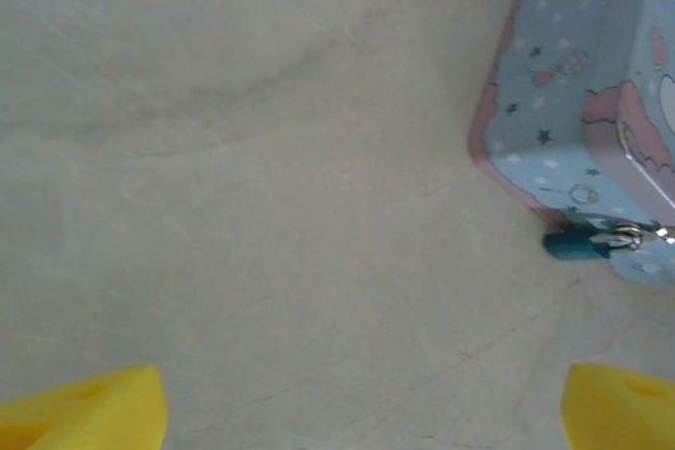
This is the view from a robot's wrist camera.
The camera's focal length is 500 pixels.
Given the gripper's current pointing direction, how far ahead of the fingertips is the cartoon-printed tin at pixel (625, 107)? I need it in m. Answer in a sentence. The axial distance from the jaws to the cartoon-printed tin at pixel (625, 107) is 0.110 meters.
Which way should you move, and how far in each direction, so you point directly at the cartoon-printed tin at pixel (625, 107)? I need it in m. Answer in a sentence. Lining the jaws up with the cartoon-printed tin at pixel (625, 107) requires a translation of 0.097 meters to the right and 0.024 meters up.
